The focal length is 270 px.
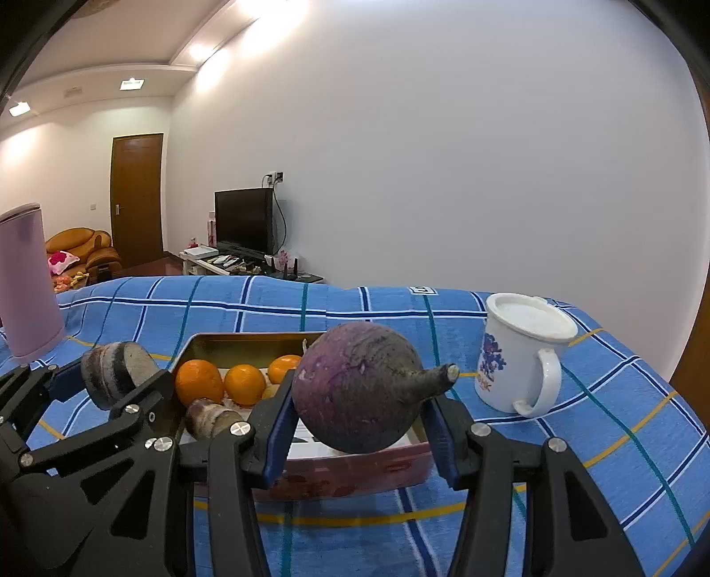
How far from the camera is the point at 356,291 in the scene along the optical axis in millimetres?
349

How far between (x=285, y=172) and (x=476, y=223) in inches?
49.16

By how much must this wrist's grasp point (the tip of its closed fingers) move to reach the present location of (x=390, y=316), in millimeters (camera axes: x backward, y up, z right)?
(-192, 24, 37)

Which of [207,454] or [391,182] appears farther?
[391,182]

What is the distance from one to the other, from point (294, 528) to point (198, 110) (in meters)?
3.700

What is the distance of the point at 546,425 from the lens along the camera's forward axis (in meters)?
0.201

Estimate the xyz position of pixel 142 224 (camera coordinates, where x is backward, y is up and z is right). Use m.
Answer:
(-3.106, 1.259, -3.348)

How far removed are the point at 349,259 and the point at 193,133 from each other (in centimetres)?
276.7

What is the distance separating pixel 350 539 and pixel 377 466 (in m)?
0.053

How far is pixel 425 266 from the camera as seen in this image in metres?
1.246

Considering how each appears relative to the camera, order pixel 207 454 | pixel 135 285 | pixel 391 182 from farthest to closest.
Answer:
pixel 391 182, pixel 135 285, pixel 207 454

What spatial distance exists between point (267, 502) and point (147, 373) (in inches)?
4.33

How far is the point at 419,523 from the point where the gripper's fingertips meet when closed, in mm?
109

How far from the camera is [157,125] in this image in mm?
2669

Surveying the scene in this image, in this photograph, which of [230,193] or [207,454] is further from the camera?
[230,193]

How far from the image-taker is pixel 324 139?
4.496 ft

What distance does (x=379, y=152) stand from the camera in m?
1.208

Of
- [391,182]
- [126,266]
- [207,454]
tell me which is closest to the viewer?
[207,454]

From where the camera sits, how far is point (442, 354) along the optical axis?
305 millimetres

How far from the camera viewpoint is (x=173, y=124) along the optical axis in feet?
8.824

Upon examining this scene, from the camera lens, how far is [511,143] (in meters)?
0.836

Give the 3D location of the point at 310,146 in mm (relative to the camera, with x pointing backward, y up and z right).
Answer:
(-1438, 972, -292)

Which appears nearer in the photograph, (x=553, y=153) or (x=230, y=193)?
(x=553, y=153)

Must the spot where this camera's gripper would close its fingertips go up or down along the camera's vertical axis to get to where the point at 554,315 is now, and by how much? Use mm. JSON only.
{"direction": "up", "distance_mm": 26}

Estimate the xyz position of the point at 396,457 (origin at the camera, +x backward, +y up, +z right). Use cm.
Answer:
(-14.2, -8.9, 2.3)

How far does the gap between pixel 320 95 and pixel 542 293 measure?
1.622 m

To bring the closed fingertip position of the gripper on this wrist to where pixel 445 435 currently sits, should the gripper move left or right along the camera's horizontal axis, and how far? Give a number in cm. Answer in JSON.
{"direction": "right", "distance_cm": 2.6}
